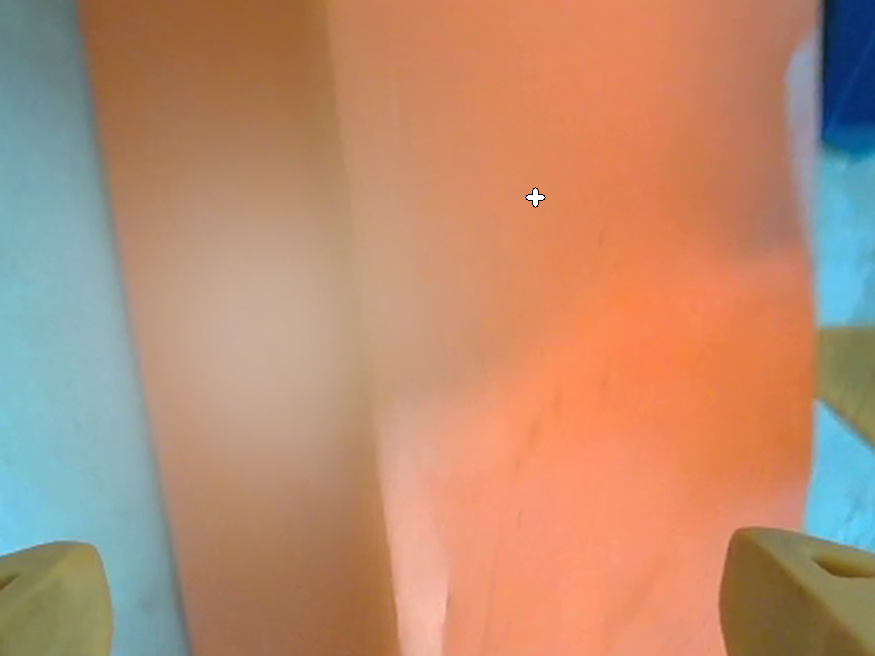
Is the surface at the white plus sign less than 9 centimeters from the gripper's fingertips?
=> Yep
